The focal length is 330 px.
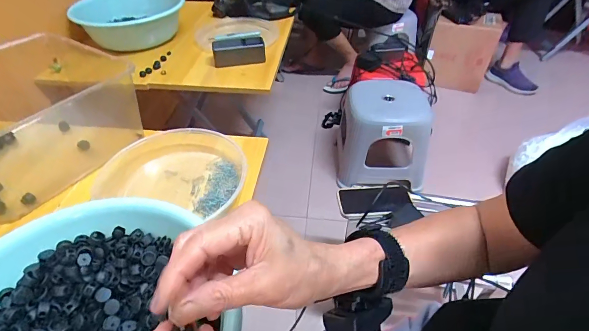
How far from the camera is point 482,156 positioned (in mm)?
1738

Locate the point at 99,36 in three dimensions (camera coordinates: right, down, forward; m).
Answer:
(-0.539, -0.358, 0.914)

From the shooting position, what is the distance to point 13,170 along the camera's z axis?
66.1 centimetres

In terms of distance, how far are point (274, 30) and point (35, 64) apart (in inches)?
25.54

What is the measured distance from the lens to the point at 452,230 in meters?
0.310

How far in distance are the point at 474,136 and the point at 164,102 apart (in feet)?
4.896

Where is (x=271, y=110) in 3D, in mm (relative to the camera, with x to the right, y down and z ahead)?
(-95, -226, 1358)

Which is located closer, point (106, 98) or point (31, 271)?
point (31, 271)

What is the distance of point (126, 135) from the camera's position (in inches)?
25.49

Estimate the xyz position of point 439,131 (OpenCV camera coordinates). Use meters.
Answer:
(0.729, -0.169, 1.664)

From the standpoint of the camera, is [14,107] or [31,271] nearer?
[31,271]

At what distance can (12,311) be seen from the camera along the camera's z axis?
33.5cm

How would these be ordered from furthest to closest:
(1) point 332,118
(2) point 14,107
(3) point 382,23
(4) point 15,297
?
1. (3) point 382,23
2. (1) point 332,118
3. (2) point 14,107
4. (4) point 15,297

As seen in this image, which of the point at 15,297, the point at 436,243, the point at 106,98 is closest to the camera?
the point at 436,243

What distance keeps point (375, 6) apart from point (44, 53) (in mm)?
1291

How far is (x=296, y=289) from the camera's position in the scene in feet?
0.686

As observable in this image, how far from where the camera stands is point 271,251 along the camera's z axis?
20.9 cm

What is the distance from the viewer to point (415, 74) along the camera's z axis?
1.269m

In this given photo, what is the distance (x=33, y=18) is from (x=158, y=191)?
89.3 centimetres

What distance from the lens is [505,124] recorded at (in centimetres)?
170.5

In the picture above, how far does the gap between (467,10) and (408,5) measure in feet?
0.931

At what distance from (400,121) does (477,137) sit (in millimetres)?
911

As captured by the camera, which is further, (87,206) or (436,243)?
(87,206)
